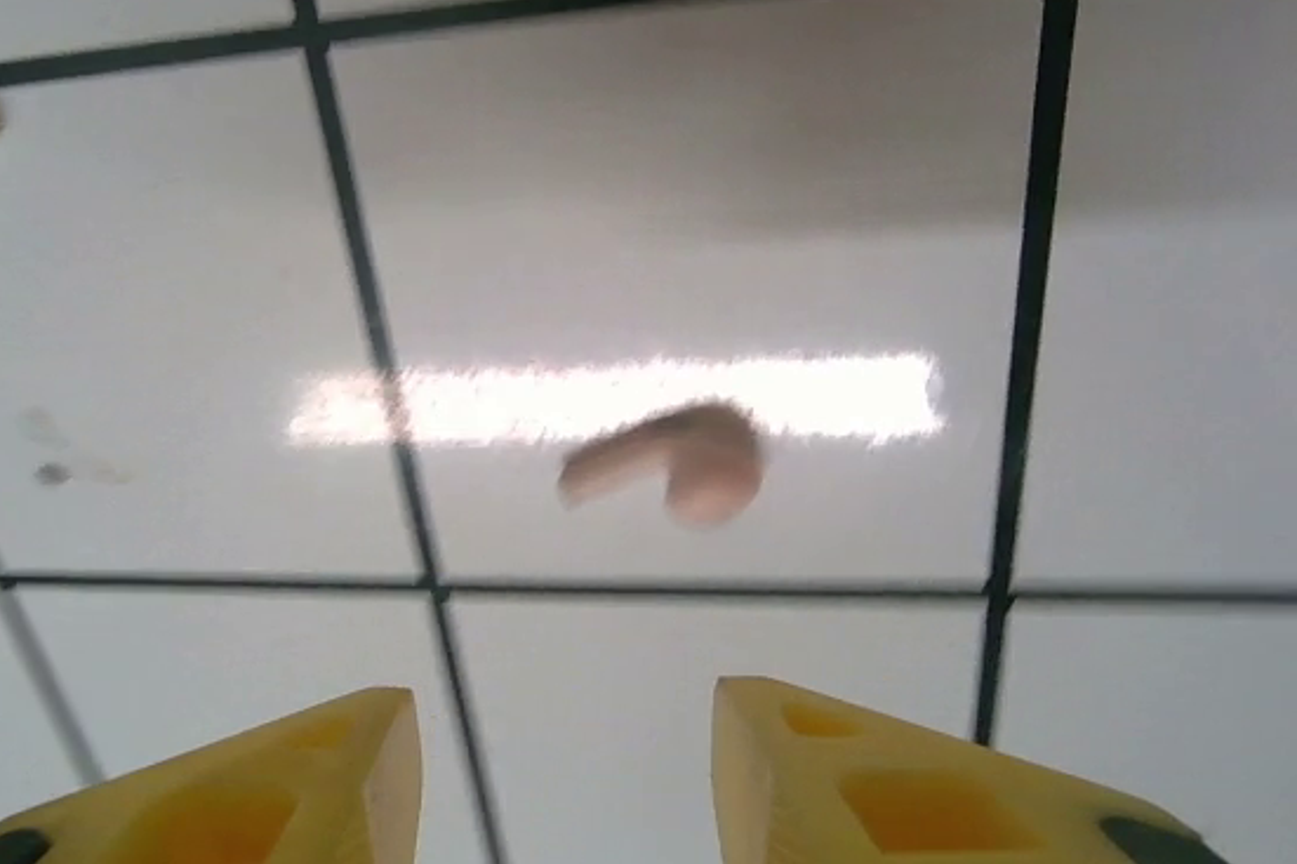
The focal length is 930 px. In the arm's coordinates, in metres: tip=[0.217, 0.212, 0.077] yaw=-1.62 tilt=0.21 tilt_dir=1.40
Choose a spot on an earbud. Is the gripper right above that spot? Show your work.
Earbud: at (702, 443)
Spot straight below the gripper: (641, 425)
Gap right in the image ≈ 0.010 m
Gap up in the image ≈ -0.003 m
Image right, in the arm's axes = (cos(yaw), sin(yaw)) = (cos(-1.62), sin(-1.62)) = (-0.049, -0.999)
Image up, in the arm's axes = (-sin(yaw), cos(yaw)) = (0.999, -0.049)
Move = gap right * image right + gap up * image up = 0.010 * (-0.049, -0.999) + (-0.003) * (0.999, -0.049) = (-0.003, -0.010) m
New position = tip + move = (0.217, 0.212) + (-0.003, -0.010) = (0.214, 0.202) m
Distance to move = sqrt((-0.003)^2 + (-0.010)^2) = 0.010 m
Lined up (within 0.02 m)? 0.010 < 0.02, so yes
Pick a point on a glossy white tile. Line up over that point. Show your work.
Glossy white tile: at (248, 660)
Spot straight below the gripper: (641, 425)
Gap right in the image ≈ -0.082 m
Gap up in the image ≈ -0.062 m
Image right, in the arm's axes = (cos(yaw), sin(yaw)) = (cos(-1.62), sin(-1.62)) = (-0.049, -0.999)
Image up, in the arm's axes = (-sin(yaw), cos(yaw)) = (0.999, -0.049)
Move = gap right * image right + gap up * image up = -0.082 * (-0.049, -0.999) + (-0.062) * (0.999, -0.049) = (-0.058, 0.085) m
New position = tip + move = (0.217, 0.212) + (-0.058, 0.085) = (0.159, 0.297) m
Distance to move = sqrt((-0.058)^2 + 0.085^2) = 0.103 m
Lined up to begin with (within 0.02 m)? 0.103 >= 0.02, so no
